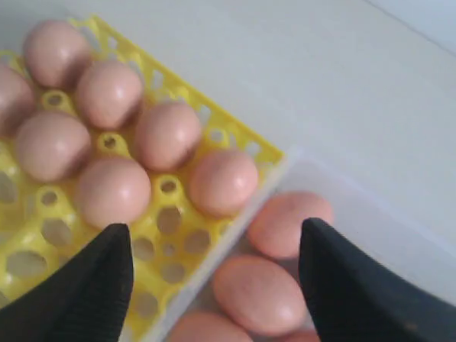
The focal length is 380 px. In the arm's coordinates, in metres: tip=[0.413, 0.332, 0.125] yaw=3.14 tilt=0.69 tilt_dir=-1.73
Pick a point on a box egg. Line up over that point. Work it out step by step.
Box egg: at (261, 291)
Going straight down, the gripper lands at: (183, 259)
Gap right in the image ≈ 0.045 m
Gap up in the image ≈ -0.018 m
Image right, in the arm's axes = (cos(yaw), sin(yaw)) = (cos(3.14), sin(3.14)) = (-1.000, 0.002)
Image up, in the arm's axes = (-sin(yaw), cos(yaw)) = (-0.002, -1.000)
Move = gap right · image right + gap up · image up = 0.045 · (-1.000, 0.002) + (-0.018) · (-0.002, -1.000) = (-0.045, 0.018) m
Target = tip + move = (0.413, 0.332) + (-0.045, 0.018) = (0.368, 0.350) m
Length of the move = √((-0.045)² + 0.018²) = 0.048 m
Lined up before moving (within 0.02 m)? 0.048 ≥ 0.02, so no
